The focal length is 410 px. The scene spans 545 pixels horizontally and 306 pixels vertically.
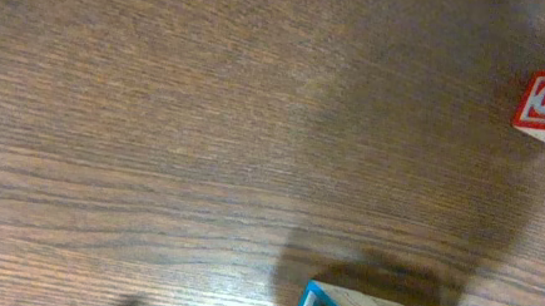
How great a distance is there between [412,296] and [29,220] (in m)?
0.190

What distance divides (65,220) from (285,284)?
0.335ft

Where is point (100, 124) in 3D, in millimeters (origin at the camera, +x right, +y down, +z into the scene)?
(-66, -11, 150)

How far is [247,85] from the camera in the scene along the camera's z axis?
0.553 ft

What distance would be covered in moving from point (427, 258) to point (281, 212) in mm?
90

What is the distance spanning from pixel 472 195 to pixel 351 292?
8.4 cm

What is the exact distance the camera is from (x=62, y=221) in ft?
0.491

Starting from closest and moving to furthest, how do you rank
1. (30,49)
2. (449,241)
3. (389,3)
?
(30,49), (389,3), (449,241)

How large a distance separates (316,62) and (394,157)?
0.061 meters

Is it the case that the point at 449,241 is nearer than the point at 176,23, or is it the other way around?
the point at 176,23

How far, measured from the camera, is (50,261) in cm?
15.0

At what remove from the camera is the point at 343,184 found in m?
0.193

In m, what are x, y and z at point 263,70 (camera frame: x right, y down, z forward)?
(-0.004, -0.034, 0.170)

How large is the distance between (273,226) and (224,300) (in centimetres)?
4.0

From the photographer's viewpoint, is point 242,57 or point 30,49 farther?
point 242,57

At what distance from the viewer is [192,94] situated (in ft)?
0.527

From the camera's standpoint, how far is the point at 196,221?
0.170 meters

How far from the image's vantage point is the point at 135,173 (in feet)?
0.516

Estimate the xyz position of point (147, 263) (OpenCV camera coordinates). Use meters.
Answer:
(-0.053, 0.047, 0.165)

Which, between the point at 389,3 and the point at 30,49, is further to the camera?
the point at 389,3

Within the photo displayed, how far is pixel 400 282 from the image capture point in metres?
0.216

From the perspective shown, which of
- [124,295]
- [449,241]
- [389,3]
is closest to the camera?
[124,295]

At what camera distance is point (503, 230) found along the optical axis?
0.774ft
